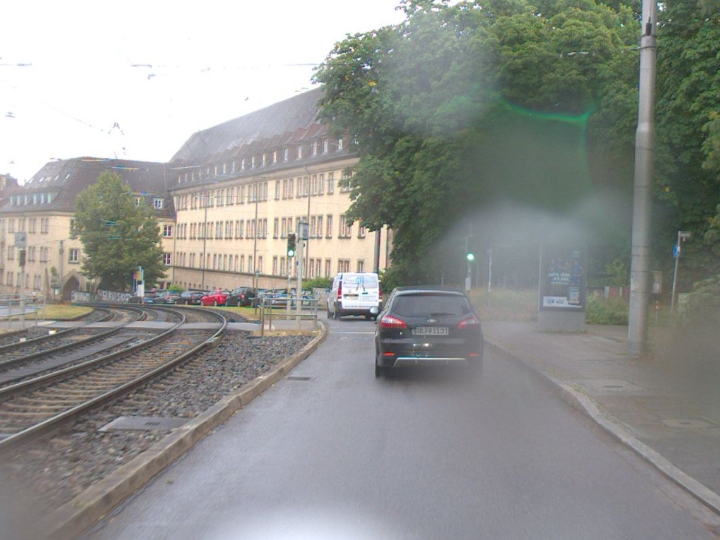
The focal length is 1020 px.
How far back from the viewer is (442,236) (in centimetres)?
5191

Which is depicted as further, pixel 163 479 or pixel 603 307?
pixel 603 307

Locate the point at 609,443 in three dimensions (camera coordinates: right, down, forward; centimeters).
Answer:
(244, 162, 980)

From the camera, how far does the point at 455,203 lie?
1974 inches

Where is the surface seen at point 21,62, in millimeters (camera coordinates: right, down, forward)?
(-6304, -3691, 19541)

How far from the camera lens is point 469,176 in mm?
49038

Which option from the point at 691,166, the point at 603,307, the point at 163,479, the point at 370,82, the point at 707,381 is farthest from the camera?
the point at 370,82

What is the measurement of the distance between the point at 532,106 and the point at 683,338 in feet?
111

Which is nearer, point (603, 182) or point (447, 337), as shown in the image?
point (447, 337)

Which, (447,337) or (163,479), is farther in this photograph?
(447,337)

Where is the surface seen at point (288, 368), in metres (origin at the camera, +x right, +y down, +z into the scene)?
(-1.20, 1.57, 17.11)

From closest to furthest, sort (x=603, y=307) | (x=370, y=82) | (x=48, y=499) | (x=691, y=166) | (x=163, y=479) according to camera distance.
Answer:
(x=48, y=499) → (x=163, y=479) → (x=603, y=307) → (x=691, y=166) → (x=370, y=82)

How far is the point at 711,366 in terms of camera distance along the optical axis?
16.2m

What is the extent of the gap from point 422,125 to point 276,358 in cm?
3682

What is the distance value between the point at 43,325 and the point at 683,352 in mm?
22565

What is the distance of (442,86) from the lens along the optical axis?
5246cm

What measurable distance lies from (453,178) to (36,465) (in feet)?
137

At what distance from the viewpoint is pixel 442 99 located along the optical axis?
182 ft

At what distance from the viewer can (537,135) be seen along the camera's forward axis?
52.2 m

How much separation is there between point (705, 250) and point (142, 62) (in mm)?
28761

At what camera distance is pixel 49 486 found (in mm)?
7307

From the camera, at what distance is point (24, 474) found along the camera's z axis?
8.08 meters

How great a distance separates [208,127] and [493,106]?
18910 mm
